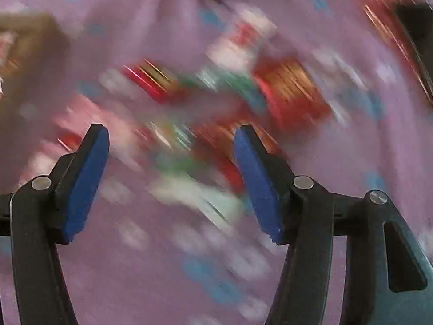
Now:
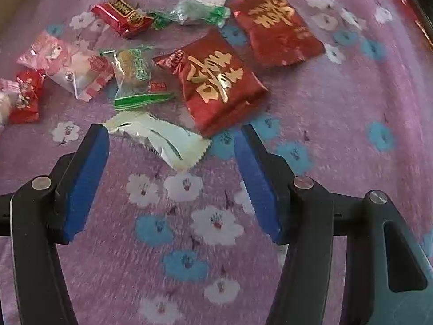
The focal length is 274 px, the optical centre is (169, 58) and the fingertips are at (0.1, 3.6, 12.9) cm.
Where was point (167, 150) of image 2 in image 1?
[209, 210]
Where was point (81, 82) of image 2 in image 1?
[126, 148]
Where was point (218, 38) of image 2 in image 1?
[243, 106]
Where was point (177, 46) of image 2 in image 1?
[208, 115]
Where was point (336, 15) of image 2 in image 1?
[344, 75]
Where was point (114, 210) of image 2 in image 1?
[164, 253]
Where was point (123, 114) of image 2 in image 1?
[168, 179]
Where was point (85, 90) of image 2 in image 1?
[131, 156]
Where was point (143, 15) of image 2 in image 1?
[174, 82]
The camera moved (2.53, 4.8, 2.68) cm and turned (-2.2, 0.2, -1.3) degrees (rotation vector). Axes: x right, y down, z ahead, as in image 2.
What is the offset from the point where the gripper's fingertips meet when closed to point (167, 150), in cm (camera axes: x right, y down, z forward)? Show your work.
Same point in image 1: (209, 210)
Lens distortion: too large to triangulate
Depth by eye ≈ 15.3 cm
Right of the camera ≈ -0.1 cm
Down from the camera ≈ 5.3 cm
Offset = (right, down, depth) - fingertips = (-0.1, 5.3, 15.3) - (0.1, 3.6, 12.9) = (-0.2, 1.7, 2.4) cm
Between the fingers? no
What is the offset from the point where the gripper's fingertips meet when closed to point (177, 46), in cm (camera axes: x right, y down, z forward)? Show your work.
Same point in image 1: (208, 115)
Lens distortion: small
Without the rotation = (208, 115) rotated by (2.2, -0.2, 1.3) degrees = (206, 105)
Disparity in y = 105 - 46 = 59 px
Pixels from centre = 105 - 58 = 47 px
Depth = (focal length × move down - pixels from centre × move ahead) / disparity = (274 × 4.8 - 47 × 2.68) / 59 = (1315.2 - 125.96) / 59 = 1189.24 / 59 = 20.2 cm
Right of the camera = (x - centre x) × depth / focal length = (177 - 169) × 20.2 / 274 = 0.6 cm
Down from the camera = (y - centre y) × depth / focal length = (46 - 58) × 20.2 / 274 = -0.9 cm
Offset = (right, down, depth) - fingertips = (0.6, -0.9, 20.2) - (0.1, 3.6, 12.9) = (0.5, -4.5, 7.3) cm
Between the fingers? no
